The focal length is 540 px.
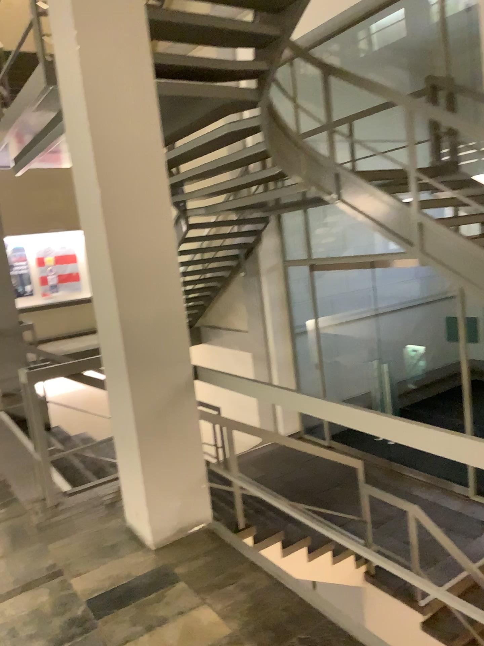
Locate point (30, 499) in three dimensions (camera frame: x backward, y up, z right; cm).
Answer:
(-360, -122, -140)

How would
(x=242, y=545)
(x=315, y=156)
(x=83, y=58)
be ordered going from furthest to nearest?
(x=315, y=156)
(x=242, y=545)
(x=83, y=58)

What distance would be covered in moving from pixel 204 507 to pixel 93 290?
136 cm

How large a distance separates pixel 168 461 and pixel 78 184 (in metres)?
1.50

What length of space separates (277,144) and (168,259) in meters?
2.45

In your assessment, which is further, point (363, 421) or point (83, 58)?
point (83, 58)

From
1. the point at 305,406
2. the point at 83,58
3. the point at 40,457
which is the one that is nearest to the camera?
the point at 305,406

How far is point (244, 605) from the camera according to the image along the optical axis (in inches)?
90.4

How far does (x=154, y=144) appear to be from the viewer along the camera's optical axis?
2.77 metres

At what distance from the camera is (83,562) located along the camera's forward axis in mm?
2750

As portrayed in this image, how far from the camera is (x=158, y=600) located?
94.1 inches

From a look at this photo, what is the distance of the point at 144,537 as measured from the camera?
2854 millimetres

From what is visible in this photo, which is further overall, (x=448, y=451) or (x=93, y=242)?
(x=93, y=242)

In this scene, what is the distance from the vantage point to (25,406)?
357 cm

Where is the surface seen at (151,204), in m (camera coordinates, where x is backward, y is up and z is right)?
(-2.75, 0.57, -0.46)

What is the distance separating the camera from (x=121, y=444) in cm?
286

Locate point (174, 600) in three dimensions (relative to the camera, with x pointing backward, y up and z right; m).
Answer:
(-2.38, -1.25, -0.29)

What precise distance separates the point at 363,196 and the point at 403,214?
17.2 inches

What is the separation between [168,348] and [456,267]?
7.30 feet

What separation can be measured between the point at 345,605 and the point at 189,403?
4.09ft

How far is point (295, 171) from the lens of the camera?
4.85 m

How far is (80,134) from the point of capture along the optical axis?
260 centimetres

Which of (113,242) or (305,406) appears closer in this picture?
(305,406)
